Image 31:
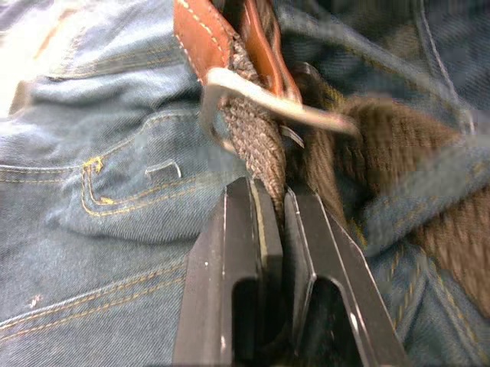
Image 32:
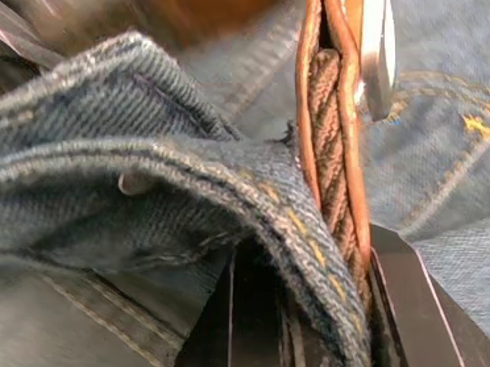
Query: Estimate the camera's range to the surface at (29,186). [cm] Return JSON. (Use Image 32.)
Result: {"value_cm": 7.5}
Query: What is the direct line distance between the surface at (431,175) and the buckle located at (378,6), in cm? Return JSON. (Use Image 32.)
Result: {"value_cm": 8.3}
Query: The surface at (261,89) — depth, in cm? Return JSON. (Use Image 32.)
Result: {"value_cm": 17.7}
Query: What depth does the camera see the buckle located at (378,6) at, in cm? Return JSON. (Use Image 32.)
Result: {"value_cm": 7.6}
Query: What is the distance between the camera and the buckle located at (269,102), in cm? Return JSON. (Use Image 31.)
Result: {"value_cm": 7.8}
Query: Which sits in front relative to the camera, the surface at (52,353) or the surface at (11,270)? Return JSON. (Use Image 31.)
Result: {"value": "surface at (52,353)"}
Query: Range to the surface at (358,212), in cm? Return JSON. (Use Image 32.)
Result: {"value_cm": 6.8}
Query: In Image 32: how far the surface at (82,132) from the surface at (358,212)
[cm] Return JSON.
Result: {"value_cm": 3.9}
